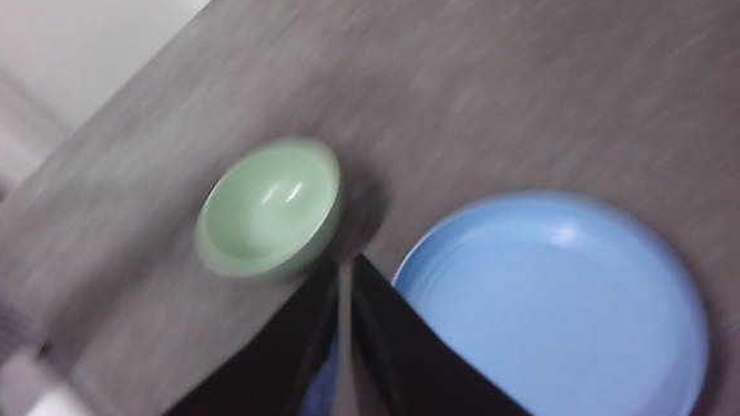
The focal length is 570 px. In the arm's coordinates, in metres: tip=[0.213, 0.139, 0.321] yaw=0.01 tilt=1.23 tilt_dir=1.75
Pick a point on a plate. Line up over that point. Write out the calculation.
Plate: at (555, 315)
Spot straight below the gripper: below the picture
Error right in the picture ≈ 0.027 m
Error up in the picture ≈ 0.140 m
Picture right, in the arm's axes = (cos(yaw), sin(yaw)) = (cos(0.01), sin(0.01)) = (1.000, 0.010)
Picture up, in the arm's axes = (-sin(yaw), cos(yaw)) = (-0.010, 1.000)
Move = error right * picture right + error up * picture up = 0.027 * (1.000, 0.010) + 0.140 * (-0.010, 1.000) = (0.026, 0.140) m
Goal = tip + move = (0.213, 0.139) + (0.026, 0.140) = (0.239, 0.279) m
Length of the move = sqrt(0.026^2 + 0.140^2) = 0.142 m
Lined up before the move (within 0.02 m)? 0.142 >= 0.02, so no
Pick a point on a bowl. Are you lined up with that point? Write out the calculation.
Bowl: at (271, 203)
Spot straight below the gripper: below the picture
Error right in the picture ≈ -0.200 m
Error up in the picture ≈ 0.300 m
Picture right, in the arm's axes = (cos(yaw), sin(yaw)) = (cos(0.01), sin(0.01)) = (1.000, 0.010)
Picture up, in the arm's axes = (-sin(yaw), cos(yaw)) = (-0.010, 1.000)
Move = error right * picture right + error up * picture up = -0.200 * (1.000, 0.010) + 0.300 * (-0.010, 1.000) = (-0.203, 0.298) m
Goal = tip + move = (0.213, 0.139) + (-0.203, 0.298) = (0.010, 0.437) m
Length of the move = sqrt((-0.203)^2 + 0.298^2) = 0.361 m
Lined up (within 0.02 m)? 0.361 >= 0.02, so no
